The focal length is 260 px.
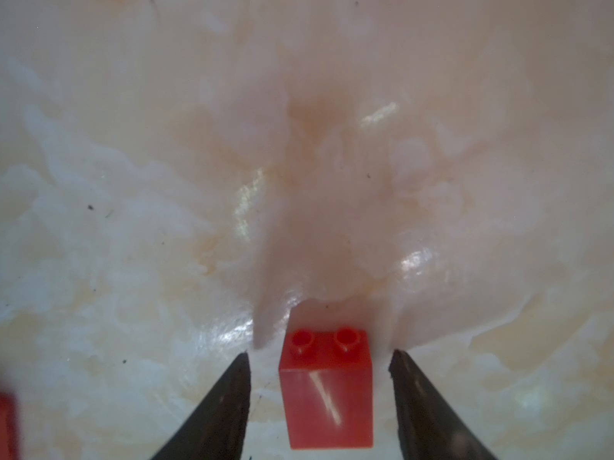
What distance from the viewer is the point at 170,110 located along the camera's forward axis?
78mm

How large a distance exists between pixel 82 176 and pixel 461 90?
11.9 centimetres

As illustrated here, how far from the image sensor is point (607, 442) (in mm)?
111

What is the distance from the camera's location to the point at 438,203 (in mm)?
81

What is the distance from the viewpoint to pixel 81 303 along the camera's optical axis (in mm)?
105

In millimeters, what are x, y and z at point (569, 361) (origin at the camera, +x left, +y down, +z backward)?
(-104, 49, -98)

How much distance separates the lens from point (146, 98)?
0.253 ft

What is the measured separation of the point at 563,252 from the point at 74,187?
0.542 feet

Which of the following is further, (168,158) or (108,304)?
(108,304)

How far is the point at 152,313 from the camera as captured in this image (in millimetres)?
104

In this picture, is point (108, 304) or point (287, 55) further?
point (108, 304)

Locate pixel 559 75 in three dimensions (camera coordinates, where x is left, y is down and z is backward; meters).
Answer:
(-0.071, -0.040, -0.066)

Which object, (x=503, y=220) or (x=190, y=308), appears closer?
(x=503, y=220)

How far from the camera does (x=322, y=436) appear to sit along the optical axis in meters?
0.100

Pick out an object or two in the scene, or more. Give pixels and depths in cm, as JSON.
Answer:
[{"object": "small upright red lego", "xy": [325, 388], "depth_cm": 9.1}]

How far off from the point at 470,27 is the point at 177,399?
166 mm

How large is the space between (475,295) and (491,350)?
0.026 metres

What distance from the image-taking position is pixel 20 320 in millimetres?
109
